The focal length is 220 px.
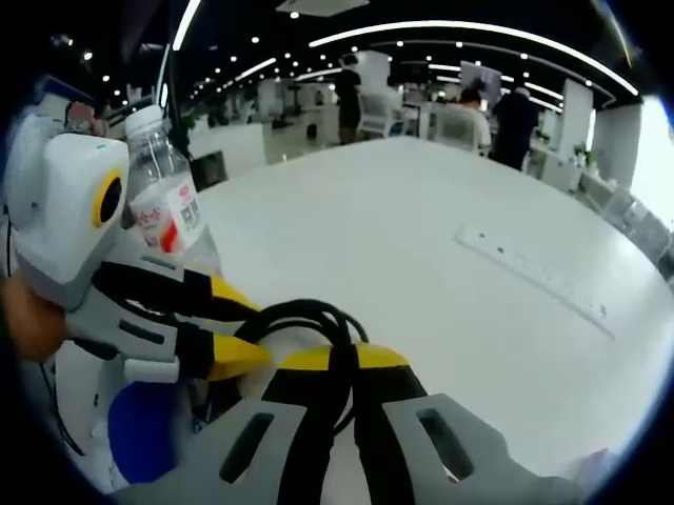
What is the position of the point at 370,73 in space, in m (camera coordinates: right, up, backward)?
(0.404, 2.518, -2.469)

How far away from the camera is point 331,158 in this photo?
53.7 centimetres

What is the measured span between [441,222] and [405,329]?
18.0 centimetres

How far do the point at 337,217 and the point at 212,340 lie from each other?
0.225m

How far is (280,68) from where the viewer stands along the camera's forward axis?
3.610m

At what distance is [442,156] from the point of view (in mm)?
590

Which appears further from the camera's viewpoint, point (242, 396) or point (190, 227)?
point (190, 227)

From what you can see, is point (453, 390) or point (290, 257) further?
point (290, 257)

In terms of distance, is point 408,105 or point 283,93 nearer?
point 408,105

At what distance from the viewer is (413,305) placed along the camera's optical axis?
17.8 cm

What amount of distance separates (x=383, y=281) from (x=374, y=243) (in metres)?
0.058

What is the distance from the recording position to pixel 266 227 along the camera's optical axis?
281 mm

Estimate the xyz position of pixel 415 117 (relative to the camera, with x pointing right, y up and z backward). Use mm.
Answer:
(1110, 1983, -2837)

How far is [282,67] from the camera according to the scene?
3598mm

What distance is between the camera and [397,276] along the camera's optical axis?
0.678 feet

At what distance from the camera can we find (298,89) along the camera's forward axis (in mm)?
3956

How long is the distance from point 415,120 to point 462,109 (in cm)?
146.8
